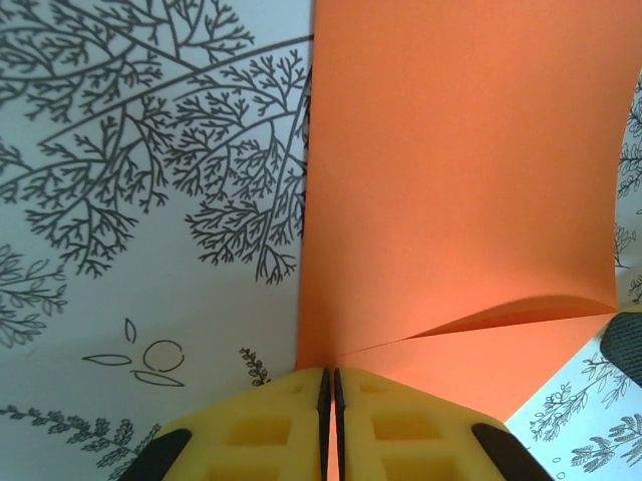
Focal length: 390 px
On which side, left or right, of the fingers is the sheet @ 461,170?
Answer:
right
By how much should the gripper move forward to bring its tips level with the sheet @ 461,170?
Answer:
0.020 metres
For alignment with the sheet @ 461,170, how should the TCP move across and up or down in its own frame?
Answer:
0.030 metres to the right, then 0.047 metres up
